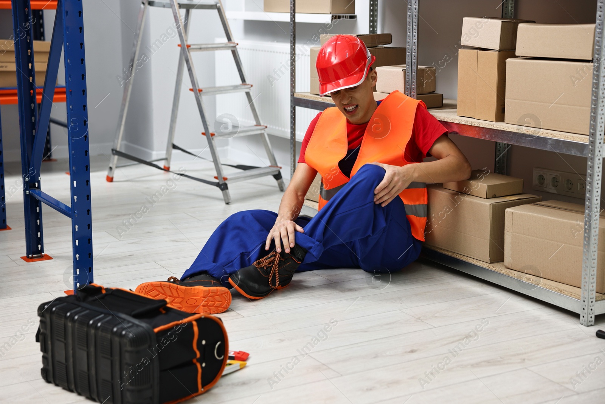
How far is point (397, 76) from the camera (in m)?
2.742
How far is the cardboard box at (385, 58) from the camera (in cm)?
305.1
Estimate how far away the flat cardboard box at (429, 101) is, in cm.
273.0
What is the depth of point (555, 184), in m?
2.605
